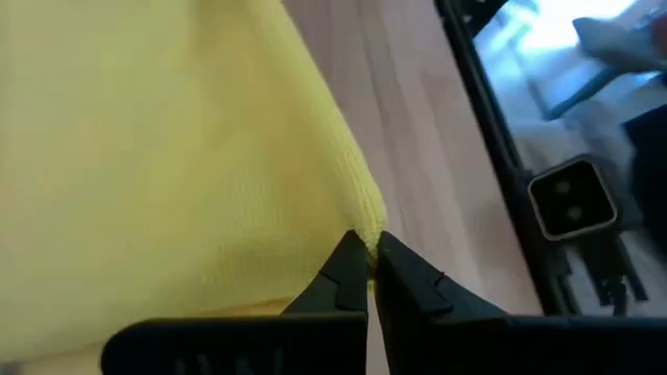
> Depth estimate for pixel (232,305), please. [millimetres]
130 mm
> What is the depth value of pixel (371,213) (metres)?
0.104 m
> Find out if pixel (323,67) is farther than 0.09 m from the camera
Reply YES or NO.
YES
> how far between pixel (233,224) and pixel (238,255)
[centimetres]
1.2 cm
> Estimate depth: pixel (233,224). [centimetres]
13.4 cm
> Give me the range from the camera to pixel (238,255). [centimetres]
13.1 cm
